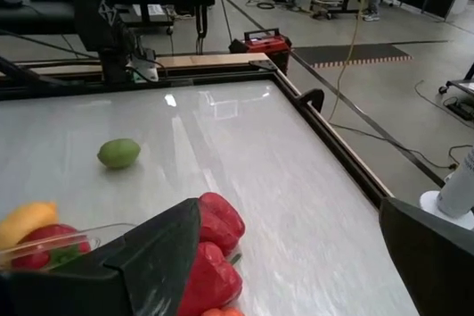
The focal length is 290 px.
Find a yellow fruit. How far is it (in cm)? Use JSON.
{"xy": [33, 215], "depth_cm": 33.0}
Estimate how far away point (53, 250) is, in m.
0.29
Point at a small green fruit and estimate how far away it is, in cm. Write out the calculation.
Position in the image: (118, 153)
Endpoints: (118, 139), (118, 168)
Apparent size = 168 - 139 = 29 px
Physical size ~ 4.6 cm
Depth = focal length * physical size / apparent size = 290 * 4.6 / 29 = 46.0 cm
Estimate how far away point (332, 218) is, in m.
0.44
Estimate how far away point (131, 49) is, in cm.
61.6
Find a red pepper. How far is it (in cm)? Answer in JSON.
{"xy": [213, 288], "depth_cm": 28.0}
